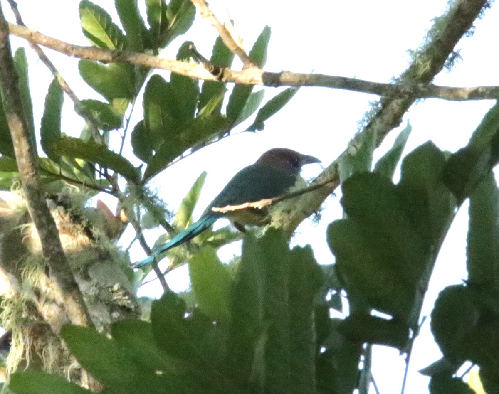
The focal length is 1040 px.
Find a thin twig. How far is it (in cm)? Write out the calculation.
Location: (272, 200)
Endpoints: (211, 210), (334, 181)
Size in the image = sqrt((334 - 211)^2 + (210 - 181)^2) = 126 px
True size: about 19.3 cm
Depth = focal length * true size / size in the image = 1040 * 19.3 / 126 = 159.3 cm
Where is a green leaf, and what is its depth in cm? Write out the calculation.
Location: (377, 245)
Endpoints: (358, 173), (396, 316)
Size in the image = sqrt((396 - 358)^2 + (316 - 173)^2) = 148 px
True size: about 16.8 cm
Depth = focal length * true size / size in the image = 1040 * 16.8 / 148 = 118.1 cm
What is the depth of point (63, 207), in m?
1.867
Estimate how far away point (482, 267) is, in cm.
121.8
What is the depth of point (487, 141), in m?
1.162
